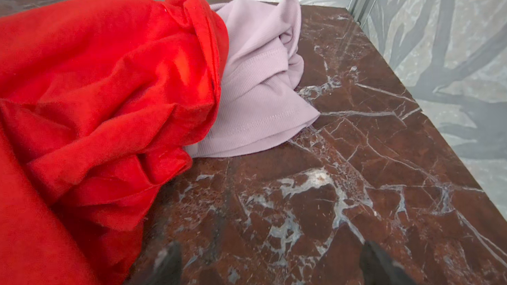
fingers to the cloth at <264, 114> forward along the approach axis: 14.2 cm.
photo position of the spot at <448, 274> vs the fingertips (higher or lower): Lower.
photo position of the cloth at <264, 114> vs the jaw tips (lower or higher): Higher.
